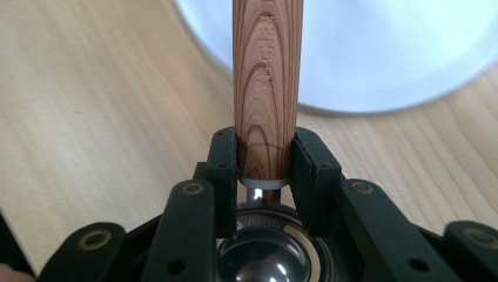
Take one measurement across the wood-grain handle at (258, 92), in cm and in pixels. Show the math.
Physical size: about 2.2 cm
Edges: (234, 92), (297, 92)
Size in pixels = 297 - 234 = 63 px
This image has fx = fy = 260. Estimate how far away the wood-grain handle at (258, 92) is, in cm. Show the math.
Distance = focal length * physical size / size in pixels = 260 * 2.2 / 63 = 9.1 cm
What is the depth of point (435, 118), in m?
0.140
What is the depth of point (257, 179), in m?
0.093
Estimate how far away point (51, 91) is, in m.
0.145
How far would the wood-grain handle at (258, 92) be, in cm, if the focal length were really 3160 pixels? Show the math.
Distance = focal length * physical size / size in pixels = 3160 * 2.2 / 63 = 110.3 cm
